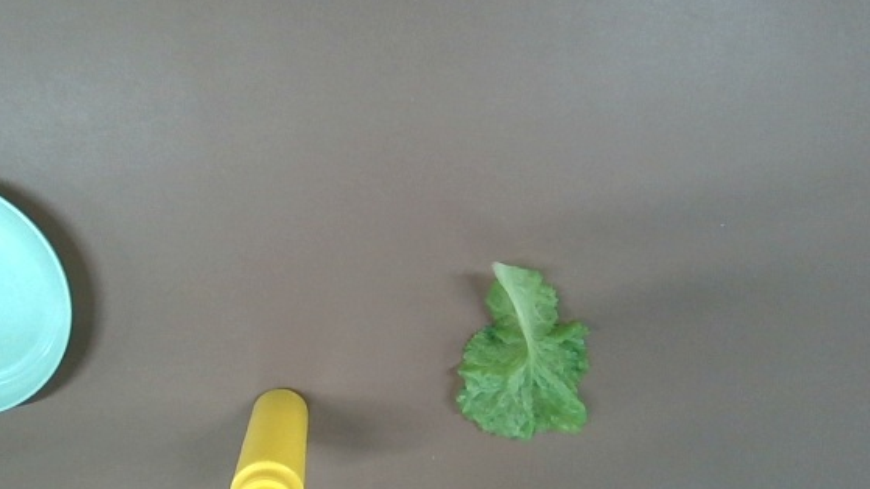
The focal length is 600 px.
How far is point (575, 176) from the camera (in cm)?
48.1
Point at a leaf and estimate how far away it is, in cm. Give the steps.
Location: (522, 368)
Opposite edges: (465, 349), (586, 353)
Apparent span = √((586 - 465)² + (353 - 349)²) = 121 px
True span ≈ 10.5 cm
Distance from the camera = focal length × true span / apparent span = 600 × 10.5 / 121 = 52.1 cm
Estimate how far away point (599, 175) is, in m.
0.481
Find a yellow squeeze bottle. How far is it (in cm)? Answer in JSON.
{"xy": [266, 488], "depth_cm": 37.9}
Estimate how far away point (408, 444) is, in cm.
53.7
